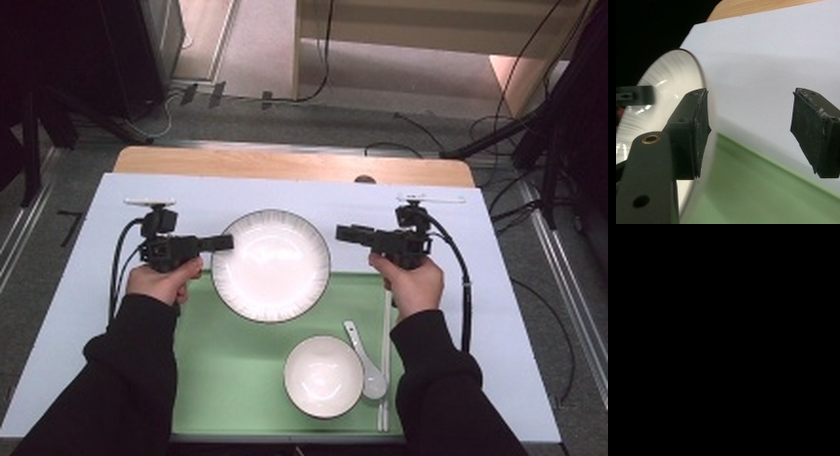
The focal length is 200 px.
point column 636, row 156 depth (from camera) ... 6.6 cm.
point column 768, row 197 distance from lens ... 19.4 cm.
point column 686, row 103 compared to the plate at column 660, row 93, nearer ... Point column 686, row 103.
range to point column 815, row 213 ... 16.0 cm.
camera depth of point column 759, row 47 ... 32.2 cm.
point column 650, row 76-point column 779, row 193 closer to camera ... Point column 779, row 193.
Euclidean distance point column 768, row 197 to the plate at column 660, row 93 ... 16.8 cm.
